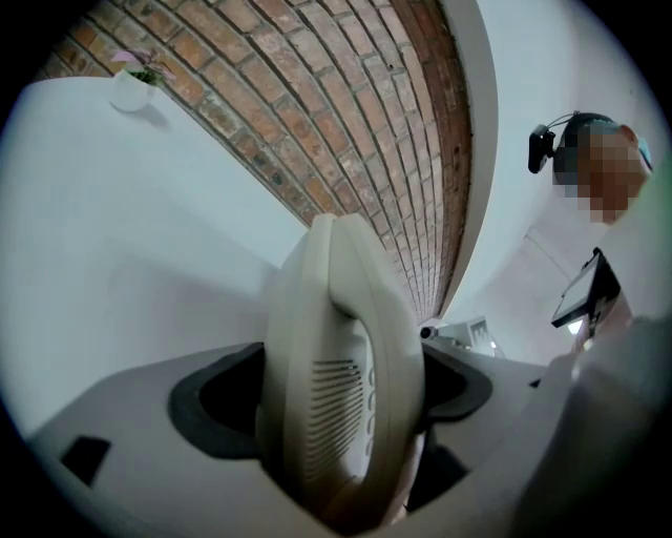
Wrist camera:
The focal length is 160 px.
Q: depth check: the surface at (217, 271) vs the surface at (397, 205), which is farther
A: The surface at (397, 205).
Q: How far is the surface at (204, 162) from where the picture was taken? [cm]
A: Its depth is about 18.1 centimeters.
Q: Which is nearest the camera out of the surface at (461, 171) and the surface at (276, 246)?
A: The surface at (276, 246) is the nearer one.
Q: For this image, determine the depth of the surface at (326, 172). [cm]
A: It's roughly 37.3 centimeters from the lens.
